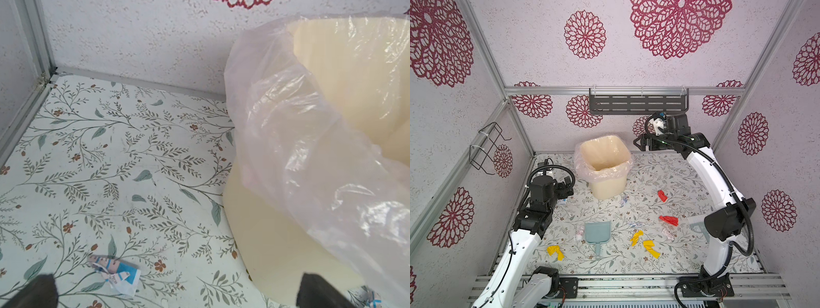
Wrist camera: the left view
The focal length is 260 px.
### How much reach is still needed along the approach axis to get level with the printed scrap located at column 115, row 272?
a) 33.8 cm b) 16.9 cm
b) 16.9 cm

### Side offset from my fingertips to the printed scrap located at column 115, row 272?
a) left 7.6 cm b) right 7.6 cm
a) left 7.6 cm

